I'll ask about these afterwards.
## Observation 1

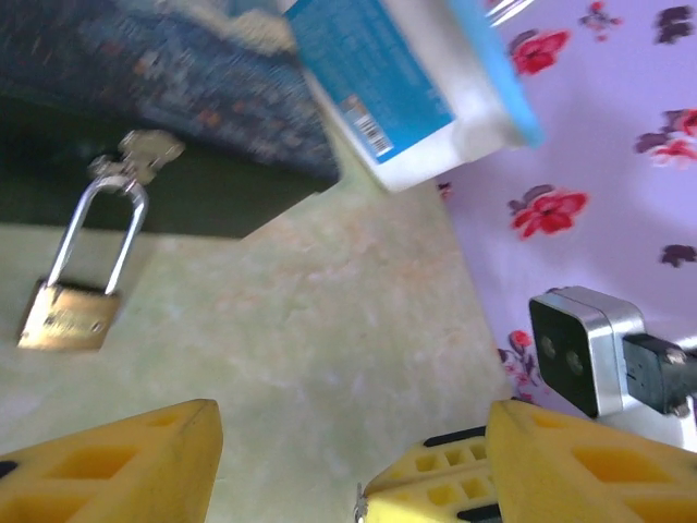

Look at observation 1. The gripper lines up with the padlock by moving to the left.
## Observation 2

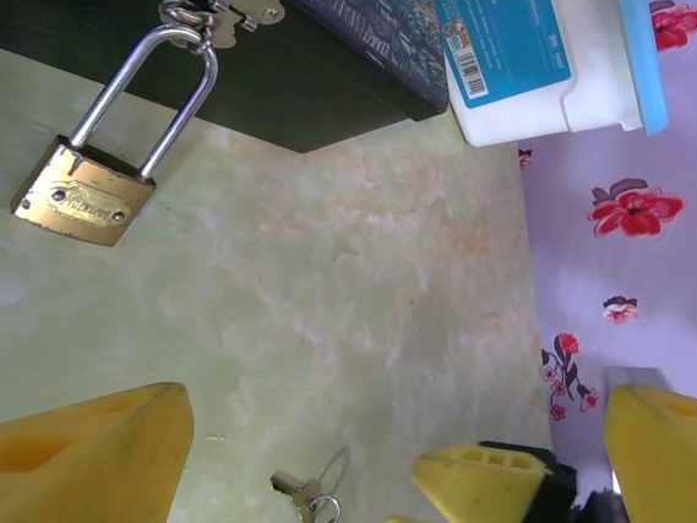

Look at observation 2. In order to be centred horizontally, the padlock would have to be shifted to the right.
